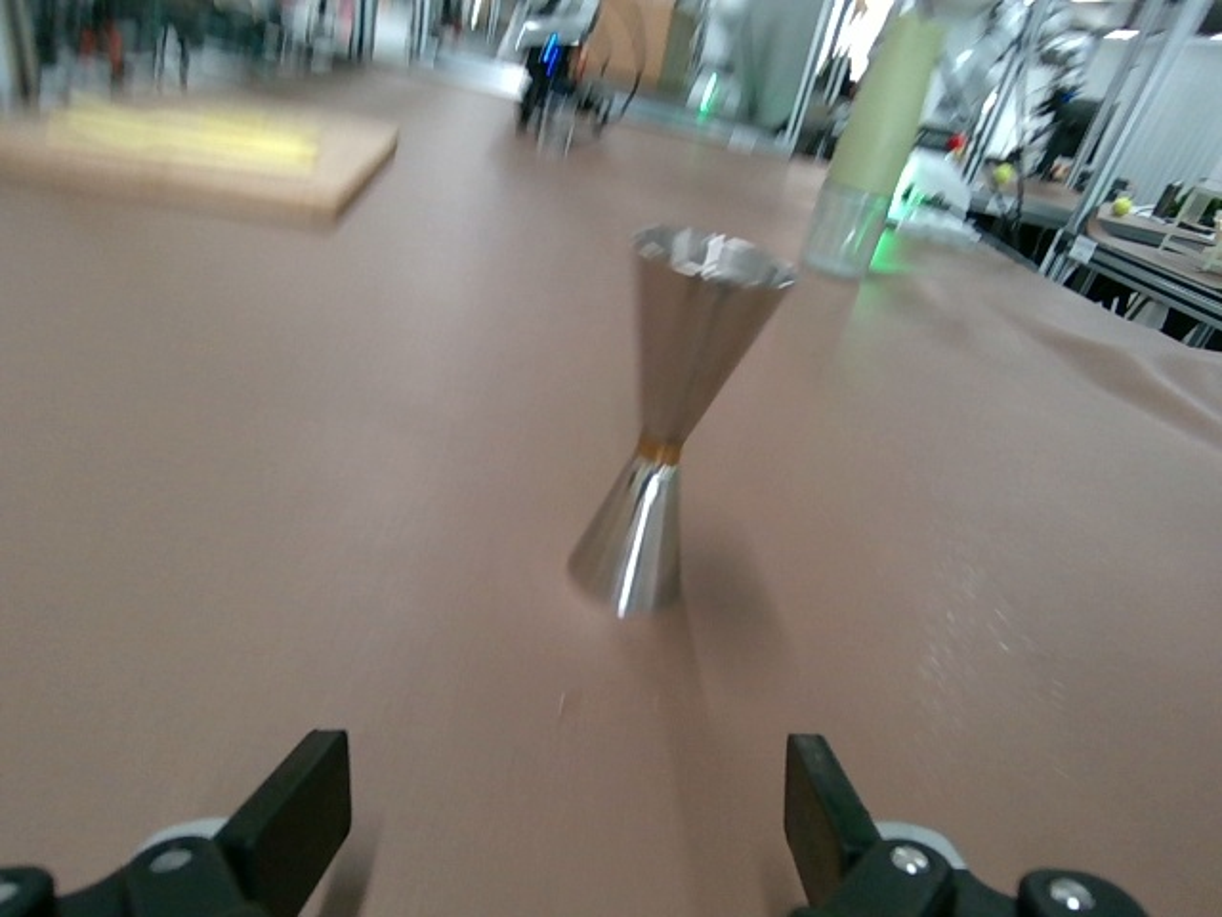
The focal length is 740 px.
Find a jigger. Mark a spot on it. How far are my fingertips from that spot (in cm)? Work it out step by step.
Where the fingertips would meet: at (570, 746), depth ≈ 16.4 cm
Jigger: at (711, 287), depth ≈ 18.7 cm
Ahead = object depth - fingertip depth = 18.7 - 16.4 = 2.3 cm
Right of the fingertips ≈ 3.4 cm
Down from the fingertips ≈ -10.8 cm
Straight-line distance = √(ahead² + right² + down²) = √(2.3² + 3.4² + (-10.8)²) = 11.6 cm
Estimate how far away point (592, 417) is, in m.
0.36
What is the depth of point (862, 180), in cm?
71.2
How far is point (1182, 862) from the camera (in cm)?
20.4
